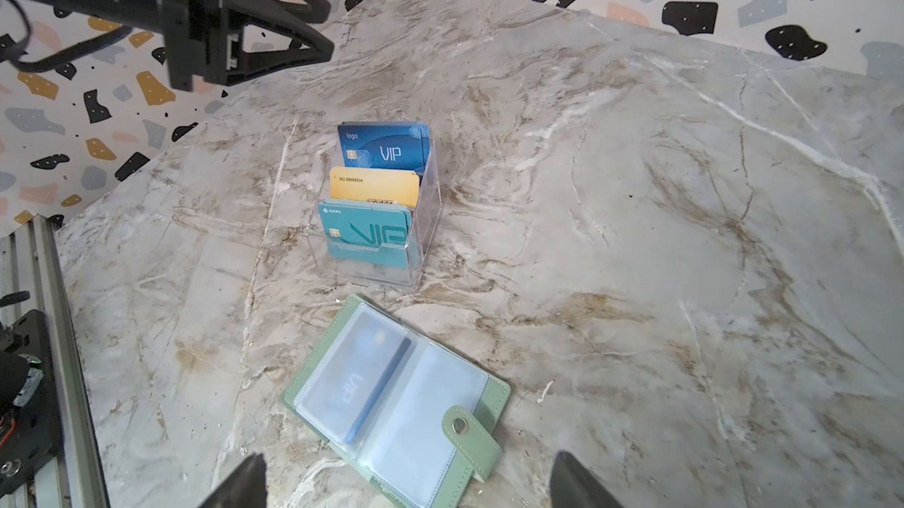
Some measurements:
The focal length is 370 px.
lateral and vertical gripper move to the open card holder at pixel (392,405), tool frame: left 10 millimeters, down 122 millimeters
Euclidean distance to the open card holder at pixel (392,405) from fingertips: 184 millimeters
